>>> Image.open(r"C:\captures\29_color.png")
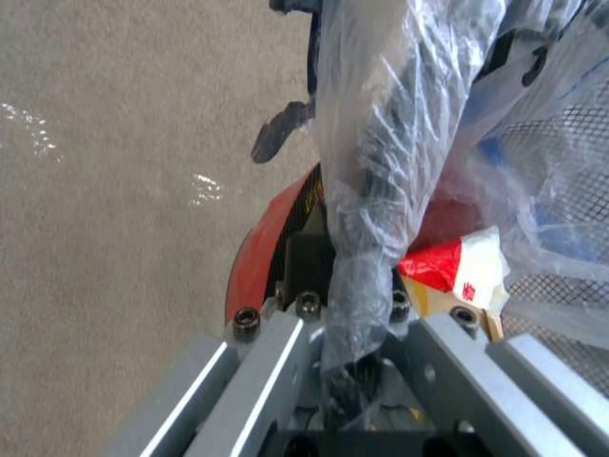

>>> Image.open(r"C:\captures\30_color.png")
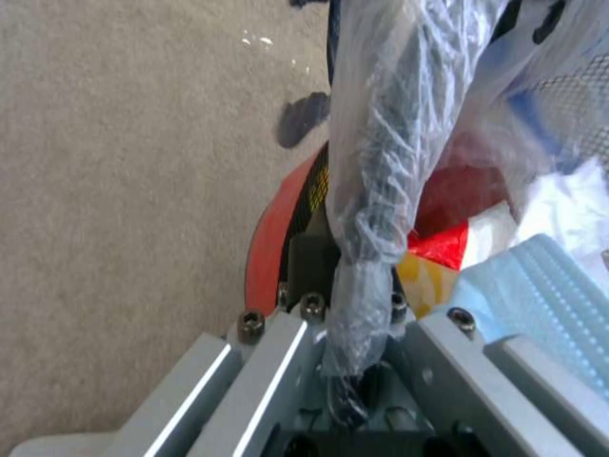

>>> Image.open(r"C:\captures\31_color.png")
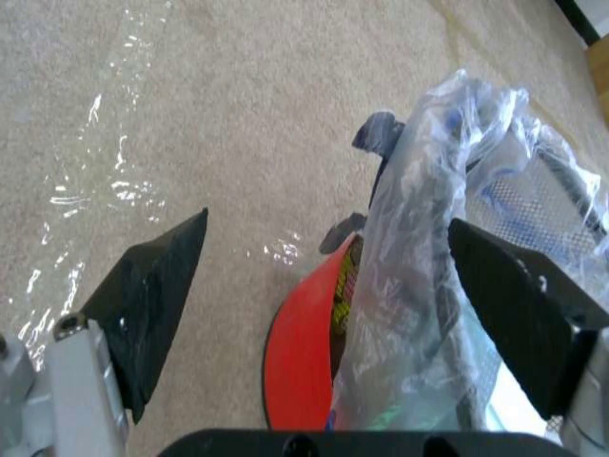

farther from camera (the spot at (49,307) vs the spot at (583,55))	the spot at (583,55)
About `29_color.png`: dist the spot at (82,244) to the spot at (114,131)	12.4 centimeters
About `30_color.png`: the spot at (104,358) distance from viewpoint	29.0 centimeters
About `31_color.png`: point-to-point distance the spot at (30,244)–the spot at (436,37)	85.0 centimeters
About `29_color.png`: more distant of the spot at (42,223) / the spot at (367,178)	the spot at (42,223)
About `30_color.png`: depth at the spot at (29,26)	27.8 centimeters
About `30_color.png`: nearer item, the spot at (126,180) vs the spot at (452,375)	the spot at (452,375)
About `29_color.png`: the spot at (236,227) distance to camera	53.2 centimeters
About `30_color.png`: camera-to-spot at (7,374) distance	25.2 centimeters
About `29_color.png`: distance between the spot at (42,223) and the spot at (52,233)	1.3 centimeters
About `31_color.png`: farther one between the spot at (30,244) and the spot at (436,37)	the spot at (436,37)
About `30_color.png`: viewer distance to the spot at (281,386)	7.2 centimeters
